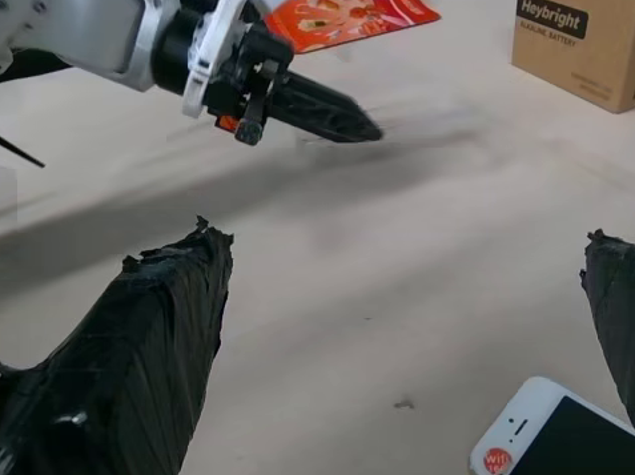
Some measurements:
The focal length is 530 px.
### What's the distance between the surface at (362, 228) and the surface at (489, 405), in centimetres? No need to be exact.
12 cm

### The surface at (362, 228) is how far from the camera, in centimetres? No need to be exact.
30 cm

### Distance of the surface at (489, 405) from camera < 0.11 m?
No

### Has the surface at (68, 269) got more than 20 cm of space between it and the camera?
Yes

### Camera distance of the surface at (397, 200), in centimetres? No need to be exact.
32 cm

